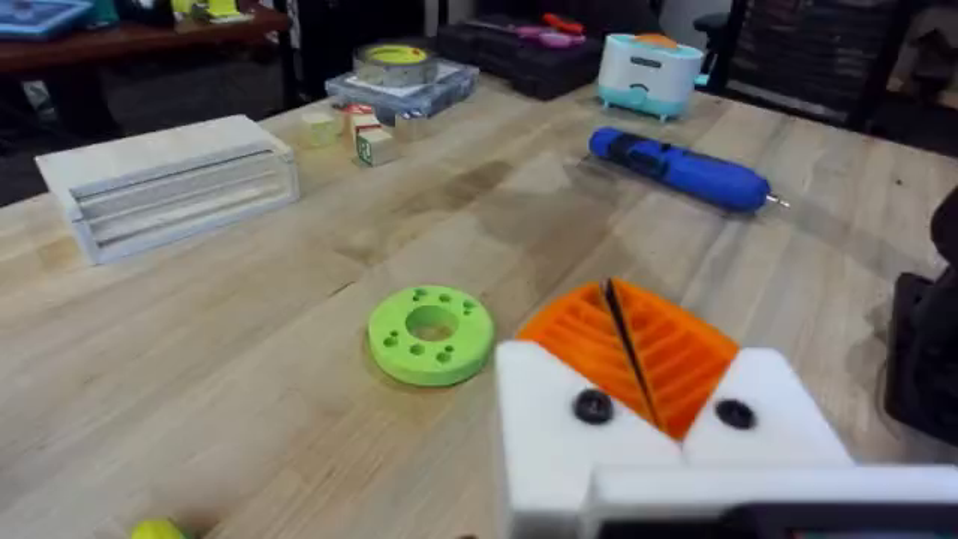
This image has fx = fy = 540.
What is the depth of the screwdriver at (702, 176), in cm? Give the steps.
Physical span ≈ 23.4 cm
Edges: (590, 139), (789, 205)
Apparent span = √((789 − 590)² + (205 − 139)²) = 210 px
Depth = focal length × physical span ÷ apparent span = 540 × 23.4 ÷ 210 = 60.2 cm
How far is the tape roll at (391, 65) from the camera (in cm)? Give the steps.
Physical span ≈ 10.6 cm
Edges: (355, 65), (436, 65)
Apparent span = 436 − 355 = 81 px
Depth = focal length × physical span ÷ apparent span = 540 × 10.6 ÷ 81 = 70.7 cm
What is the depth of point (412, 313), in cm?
39.7
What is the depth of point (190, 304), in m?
0.41
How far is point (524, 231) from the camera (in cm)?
52.8
